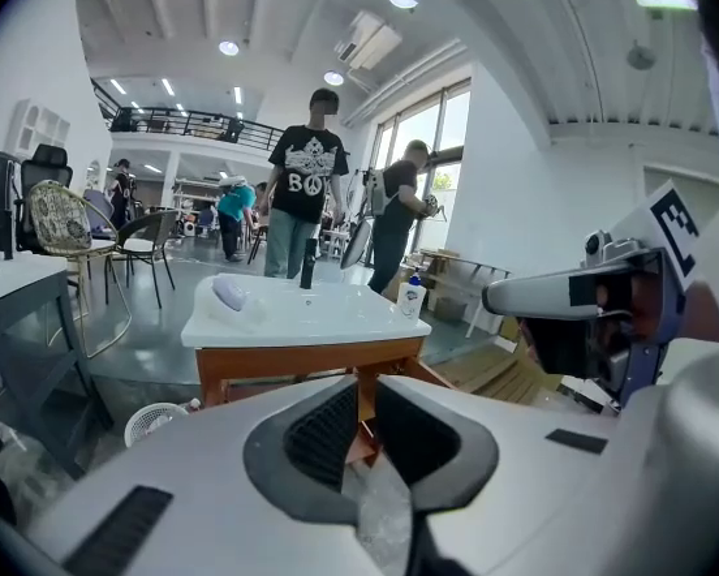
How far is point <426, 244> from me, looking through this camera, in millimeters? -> 3613 mm from the camera.
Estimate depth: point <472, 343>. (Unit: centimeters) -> Roughly 173.6 cm from the viewpoint.
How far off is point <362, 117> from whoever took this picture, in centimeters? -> 470.4 cm from the camera.
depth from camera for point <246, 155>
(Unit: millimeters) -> About 4477 mm.
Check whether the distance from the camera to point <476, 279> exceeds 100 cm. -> Yes.
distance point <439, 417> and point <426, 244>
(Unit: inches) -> Somewhere around 152.2 in.
